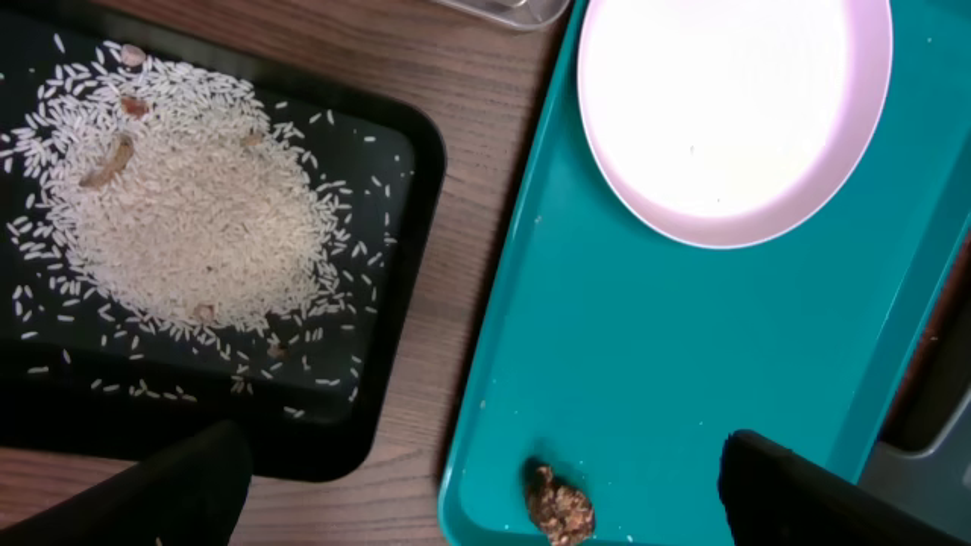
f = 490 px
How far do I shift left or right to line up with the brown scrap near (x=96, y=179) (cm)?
Roughly 17.7 cm left.

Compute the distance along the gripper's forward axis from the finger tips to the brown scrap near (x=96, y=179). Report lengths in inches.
Roughly 5.8 in.

